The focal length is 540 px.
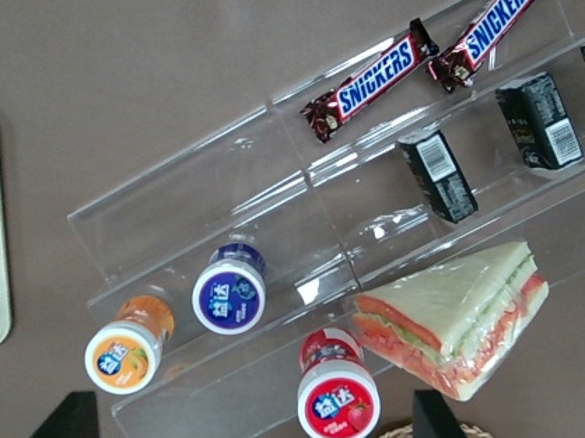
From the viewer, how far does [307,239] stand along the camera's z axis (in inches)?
22.53

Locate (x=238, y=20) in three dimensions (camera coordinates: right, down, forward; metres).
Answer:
(-0.054, -0.198, 0.534)

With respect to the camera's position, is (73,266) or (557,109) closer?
(557,109)

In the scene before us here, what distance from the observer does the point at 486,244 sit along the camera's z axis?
51.5 cm

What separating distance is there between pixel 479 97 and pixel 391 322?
26.6 cm

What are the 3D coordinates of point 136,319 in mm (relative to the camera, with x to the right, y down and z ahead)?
(-126, 82, 437)

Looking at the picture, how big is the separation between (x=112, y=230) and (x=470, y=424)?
1.484 feet

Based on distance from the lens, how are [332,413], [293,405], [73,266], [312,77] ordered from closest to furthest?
[332,413] < [293,405] < [312,77] < [73,266]

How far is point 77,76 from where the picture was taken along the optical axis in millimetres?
544

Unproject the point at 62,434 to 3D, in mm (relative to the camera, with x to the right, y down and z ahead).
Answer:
(-50, 47, 117)

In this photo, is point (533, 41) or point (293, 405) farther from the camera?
point (533, 41)

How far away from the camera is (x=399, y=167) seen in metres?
0.561

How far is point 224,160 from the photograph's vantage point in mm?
558

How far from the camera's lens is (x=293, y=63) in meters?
0.541

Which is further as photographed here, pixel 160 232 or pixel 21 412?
pixel 21 412

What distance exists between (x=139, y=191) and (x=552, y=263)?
43.2cm

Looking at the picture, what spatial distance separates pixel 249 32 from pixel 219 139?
0.111 metres

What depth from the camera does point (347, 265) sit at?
22.66 inches

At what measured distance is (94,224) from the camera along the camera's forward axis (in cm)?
57.1

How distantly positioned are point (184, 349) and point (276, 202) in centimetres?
19.1

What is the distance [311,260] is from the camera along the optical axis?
1.890 ft

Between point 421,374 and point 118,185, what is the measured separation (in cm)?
36.4

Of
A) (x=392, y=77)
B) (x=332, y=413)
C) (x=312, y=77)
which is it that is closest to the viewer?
(x=332, y=413)
